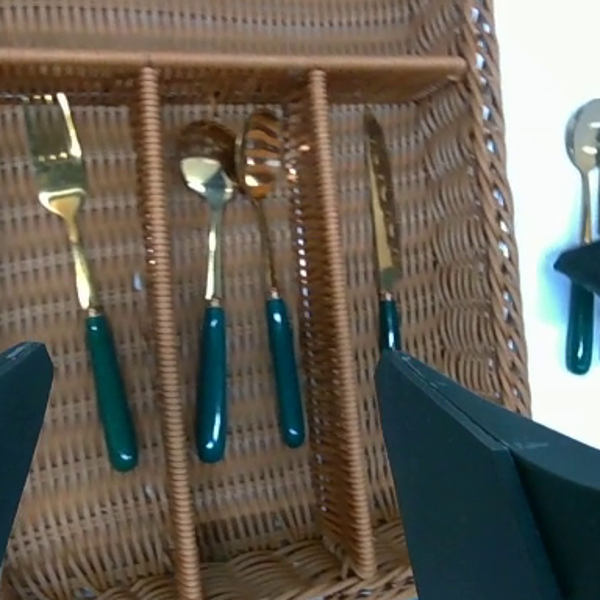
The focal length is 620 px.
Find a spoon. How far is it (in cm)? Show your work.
Position in the image: (207, 144)
Opposite edges: (205, 120), (215, 461)
Apparent span = sqrt((215 - 205)^2 + (461 - 120)^2) = 341 px
Physical span ≈ 18.2 cm
Distance = focal length * physical span / apparent span = 620 * 18.2 / 341 = 33.1 cm
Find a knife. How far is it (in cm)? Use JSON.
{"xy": [377, 160], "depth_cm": 36.3}
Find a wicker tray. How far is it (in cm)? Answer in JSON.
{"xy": [172, 19], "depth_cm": 33.2}
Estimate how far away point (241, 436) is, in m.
0.34
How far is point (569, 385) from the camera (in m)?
0.41
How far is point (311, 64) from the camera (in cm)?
29.6
